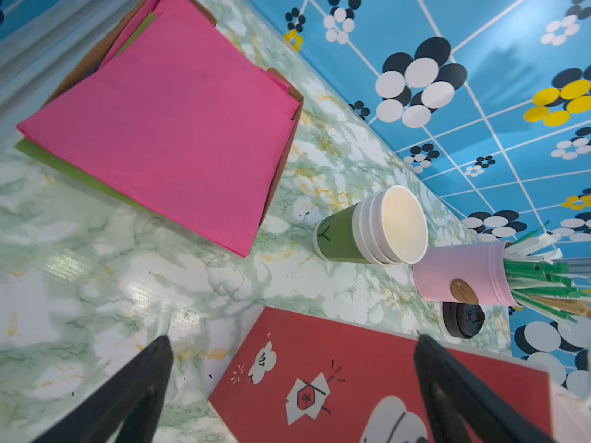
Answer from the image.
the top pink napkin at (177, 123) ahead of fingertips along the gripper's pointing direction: 20.7 centimeters
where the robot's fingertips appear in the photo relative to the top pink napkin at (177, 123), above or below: below
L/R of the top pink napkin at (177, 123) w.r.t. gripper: left
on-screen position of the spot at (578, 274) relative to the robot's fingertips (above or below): above
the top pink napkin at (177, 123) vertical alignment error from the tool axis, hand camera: up by 4.5 centimeters
